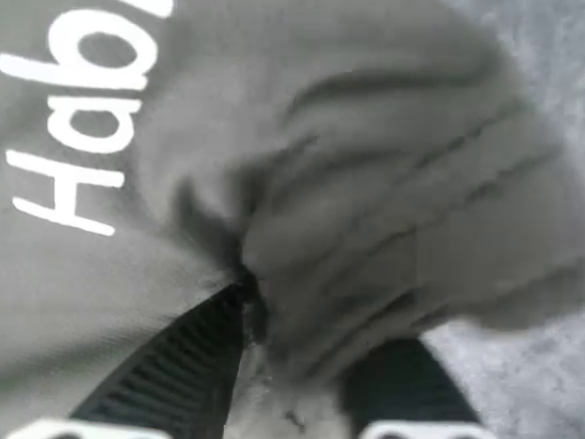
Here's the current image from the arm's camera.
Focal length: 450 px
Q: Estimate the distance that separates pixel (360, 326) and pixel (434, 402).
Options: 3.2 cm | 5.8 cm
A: 3.2 cm
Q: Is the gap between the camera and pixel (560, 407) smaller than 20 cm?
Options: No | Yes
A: Yes
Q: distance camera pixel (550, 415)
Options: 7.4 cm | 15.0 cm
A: 15.0 cm
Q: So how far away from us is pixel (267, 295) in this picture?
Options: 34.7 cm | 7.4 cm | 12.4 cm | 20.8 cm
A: 12.4 cm
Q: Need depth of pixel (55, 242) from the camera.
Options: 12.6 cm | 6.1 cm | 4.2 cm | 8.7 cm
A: 12.6 cm
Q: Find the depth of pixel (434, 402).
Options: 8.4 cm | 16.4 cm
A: 8.4 cm
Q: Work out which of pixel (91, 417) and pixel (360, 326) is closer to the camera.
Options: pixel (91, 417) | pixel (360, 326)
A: pixel (91, 417)
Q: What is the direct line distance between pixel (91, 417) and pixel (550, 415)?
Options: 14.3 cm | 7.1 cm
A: 14.3 cm
